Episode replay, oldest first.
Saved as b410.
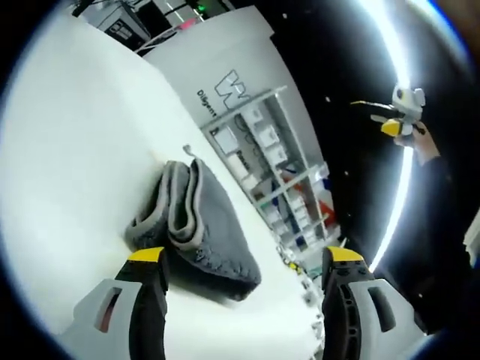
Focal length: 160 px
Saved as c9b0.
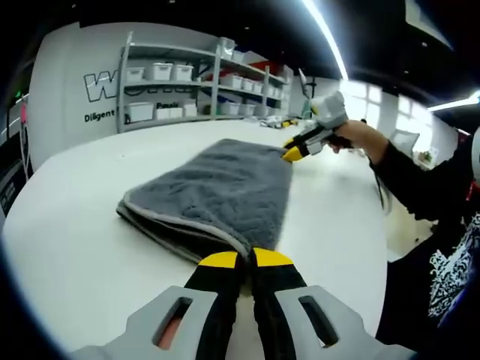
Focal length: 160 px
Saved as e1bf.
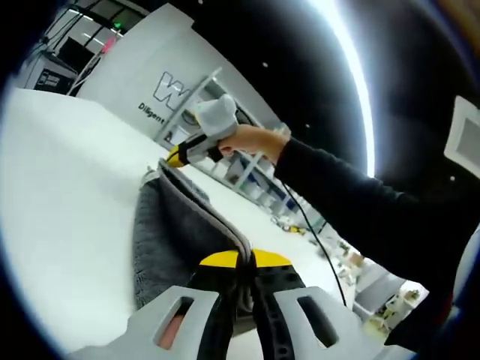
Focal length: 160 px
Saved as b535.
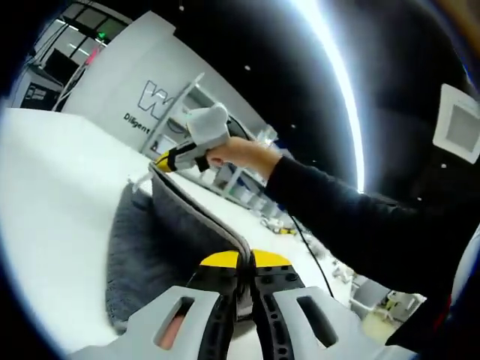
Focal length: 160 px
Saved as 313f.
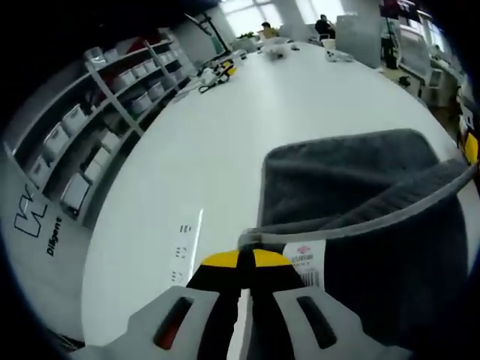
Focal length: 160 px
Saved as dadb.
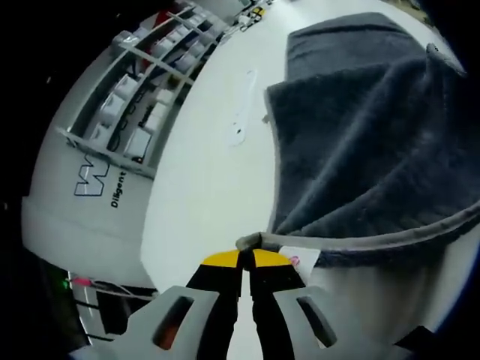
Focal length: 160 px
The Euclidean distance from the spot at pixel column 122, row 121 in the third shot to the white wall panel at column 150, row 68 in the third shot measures 1812 millimetres.
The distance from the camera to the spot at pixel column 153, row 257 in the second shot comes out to 122 millimetres.
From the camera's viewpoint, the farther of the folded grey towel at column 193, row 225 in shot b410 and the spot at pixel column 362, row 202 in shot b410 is the spot at pixel column 362, row 202 in shot b410.
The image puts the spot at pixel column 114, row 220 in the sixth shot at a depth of 1637 millimetres.
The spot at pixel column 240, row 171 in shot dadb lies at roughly 281 millimetres from the camera.
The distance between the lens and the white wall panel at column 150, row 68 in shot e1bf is 1672 millimetres.
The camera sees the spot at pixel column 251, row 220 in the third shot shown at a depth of 692 millimetres.
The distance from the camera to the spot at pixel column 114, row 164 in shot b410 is 133 millimetres.
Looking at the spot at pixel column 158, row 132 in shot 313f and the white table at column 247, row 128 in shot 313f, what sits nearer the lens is the white table at column 247, row 128 in shot 313f.
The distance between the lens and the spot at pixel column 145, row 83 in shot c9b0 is 1431 millimetres.
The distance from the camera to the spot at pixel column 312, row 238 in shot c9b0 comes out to 164 millimetres.
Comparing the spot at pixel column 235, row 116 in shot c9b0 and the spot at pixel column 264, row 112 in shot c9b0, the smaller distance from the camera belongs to the spot at pixel column 235, row 116 in shot c9b0.
